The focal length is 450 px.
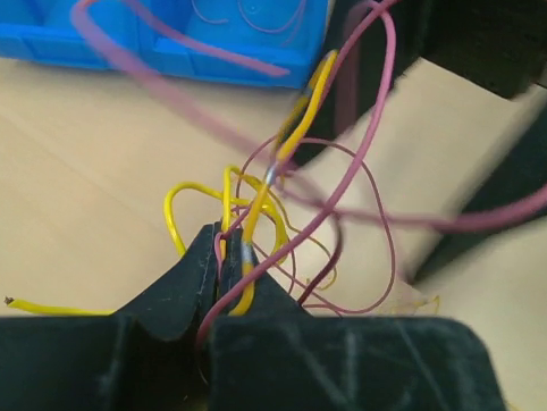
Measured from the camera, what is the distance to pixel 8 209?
0.363 m

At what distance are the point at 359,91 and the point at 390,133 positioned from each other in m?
0.265

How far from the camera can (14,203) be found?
1.200 ft

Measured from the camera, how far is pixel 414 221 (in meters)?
0.365

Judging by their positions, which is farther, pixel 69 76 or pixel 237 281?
pixel 69 76

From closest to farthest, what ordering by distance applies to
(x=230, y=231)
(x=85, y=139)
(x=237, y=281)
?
(x=237, y=281)
(x=230, y=231)
(x=85, y=139)

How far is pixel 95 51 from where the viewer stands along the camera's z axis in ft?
1.241

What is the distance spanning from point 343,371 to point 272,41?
0.437 metres

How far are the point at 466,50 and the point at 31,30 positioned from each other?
36.7 centimetres

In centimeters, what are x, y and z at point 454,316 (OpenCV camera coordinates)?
(13.2, 8.1, 33.6)

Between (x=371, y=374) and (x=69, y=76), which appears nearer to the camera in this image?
(x=371, y=374)

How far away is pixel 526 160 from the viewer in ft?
0.368

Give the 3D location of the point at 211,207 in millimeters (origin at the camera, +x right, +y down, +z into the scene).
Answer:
(-52, 1, 367)

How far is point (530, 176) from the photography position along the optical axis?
112 mm

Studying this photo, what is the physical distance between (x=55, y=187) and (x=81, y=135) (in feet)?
0.179

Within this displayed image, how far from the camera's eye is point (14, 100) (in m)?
0.407

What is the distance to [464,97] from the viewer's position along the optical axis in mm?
414
